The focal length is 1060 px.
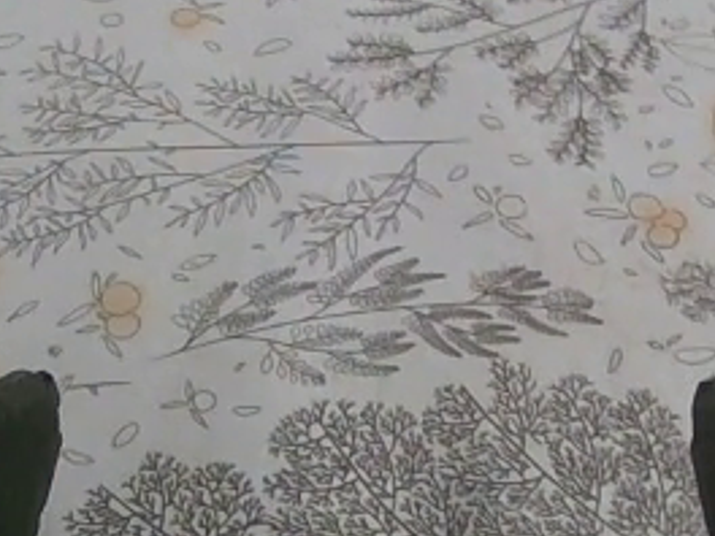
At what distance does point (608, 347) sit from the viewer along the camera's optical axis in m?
0.264

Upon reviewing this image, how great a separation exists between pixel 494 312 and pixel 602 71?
8.9 cm

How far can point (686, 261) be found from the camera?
277 mm

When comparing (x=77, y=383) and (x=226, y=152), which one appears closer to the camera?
(x=77, y=383)

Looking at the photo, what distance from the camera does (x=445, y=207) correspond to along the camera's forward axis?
0.287m

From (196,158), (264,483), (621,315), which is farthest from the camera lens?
(196,158)

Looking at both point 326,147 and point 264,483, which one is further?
point 326,147

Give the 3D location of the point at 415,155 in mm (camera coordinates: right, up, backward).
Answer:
(16, 31, -295)

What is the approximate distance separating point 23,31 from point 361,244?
127 millimetres

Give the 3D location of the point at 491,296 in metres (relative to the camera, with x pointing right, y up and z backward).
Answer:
(0.035, -0.007, -0.273)

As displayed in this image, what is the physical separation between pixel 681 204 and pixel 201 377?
0.450ft

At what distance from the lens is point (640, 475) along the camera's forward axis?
247 mm

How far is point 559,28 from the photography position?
319 millimetres

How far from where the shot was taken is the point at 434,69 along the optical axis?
311mm

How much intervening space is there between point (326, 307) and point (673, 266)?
0.303 feet

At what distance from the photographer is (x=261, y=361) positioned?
26.4 centimetres

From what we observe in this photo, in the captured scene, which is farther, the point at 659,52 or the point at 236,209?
the point at 659,52

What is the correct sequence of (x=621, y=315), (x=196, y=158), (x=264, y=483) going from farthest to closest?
(x=196, y=158)
(x=621, y=315)
(x=264, y=483)

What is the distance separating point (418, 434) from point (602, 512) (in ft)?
0.153

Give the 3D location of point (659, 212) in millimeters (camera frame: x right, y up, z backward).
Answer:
(83, 15, -285)

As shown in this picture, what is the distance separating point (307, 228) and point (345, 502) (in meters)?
0.076

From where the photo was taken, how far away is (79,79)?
0.310m

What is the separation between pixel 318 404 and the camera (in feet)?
0.846
